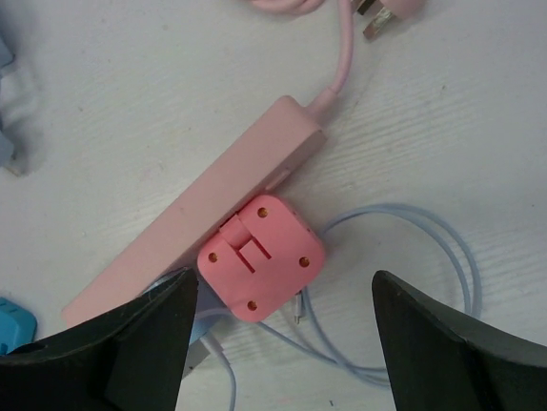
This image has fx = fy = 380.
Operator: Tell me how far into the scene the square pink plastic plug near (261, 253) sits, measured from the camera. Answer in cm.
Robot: That's 21.0 centimetres.
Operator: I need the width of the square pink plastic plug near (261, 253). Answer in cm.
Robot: That'd be about 6.5 centimetres.
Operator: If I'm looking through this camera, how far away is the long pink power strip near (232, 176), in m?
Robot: That's 0.202 metres.
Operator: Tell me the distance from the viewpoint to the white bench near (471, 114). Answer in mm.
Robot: About 207 millimetres from the camera.
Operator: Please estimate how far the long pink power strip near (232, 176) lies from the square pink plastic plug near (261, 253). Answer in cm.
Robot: Somewhere around 4.5 centimetres.
